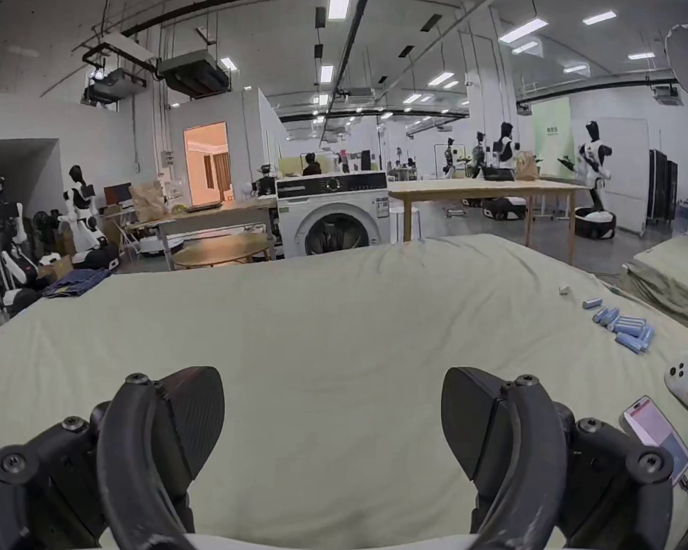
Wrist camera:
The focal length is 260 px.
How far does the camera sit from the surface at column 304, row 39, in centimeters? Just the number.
556.9
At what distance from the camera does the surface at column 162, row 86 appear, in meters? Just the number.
4.097
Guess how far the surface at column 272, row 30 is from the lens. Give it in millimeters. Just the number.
4847
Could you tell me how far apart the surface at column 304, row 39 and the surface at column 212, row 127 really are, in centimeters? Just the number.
398.1
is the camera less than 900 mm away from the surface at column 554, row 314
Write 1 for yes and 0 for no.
1
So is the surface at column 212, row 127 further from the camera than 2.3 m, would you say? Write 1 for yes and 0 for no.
1
